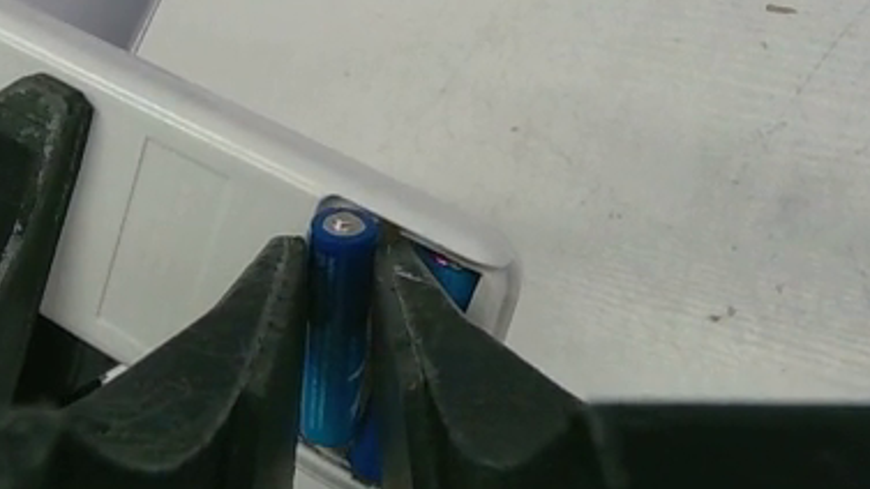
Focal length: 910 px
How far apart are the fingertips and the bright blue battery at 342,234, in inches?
0.5 inches

